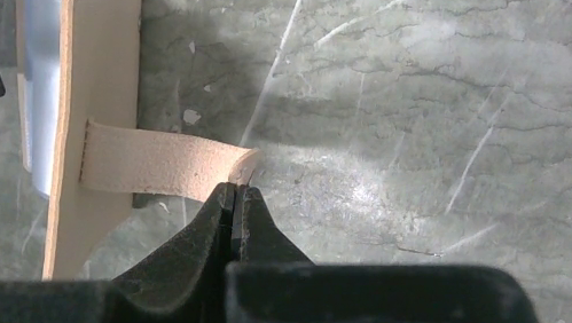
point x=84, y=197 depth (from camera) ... 0.184 m
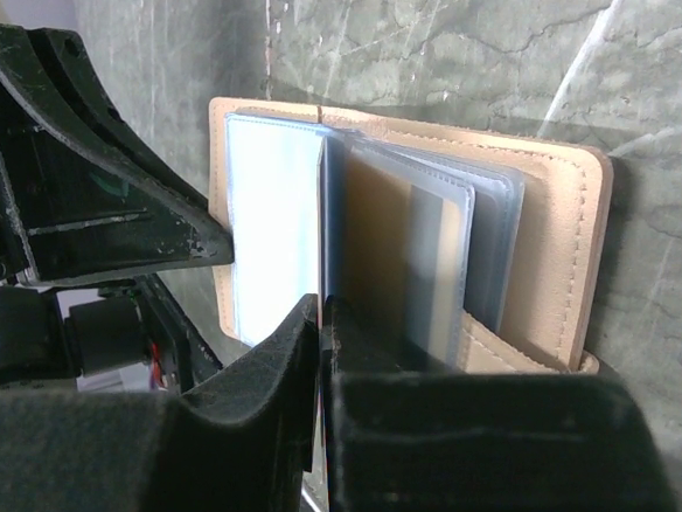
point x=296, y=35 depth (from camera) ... 0.176 m
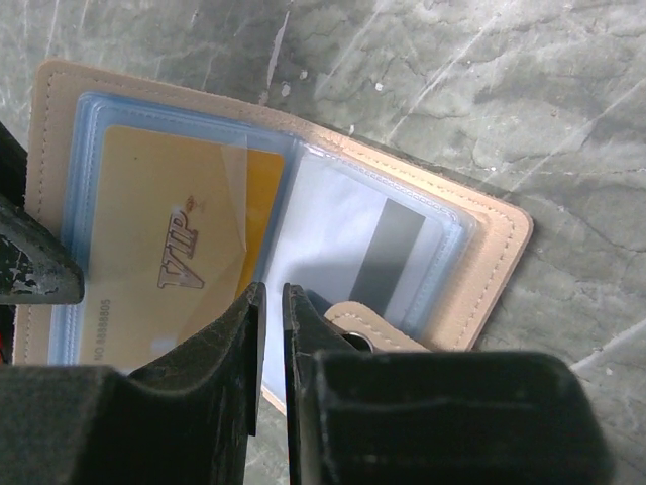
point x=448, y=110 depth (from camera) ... 0.121 m
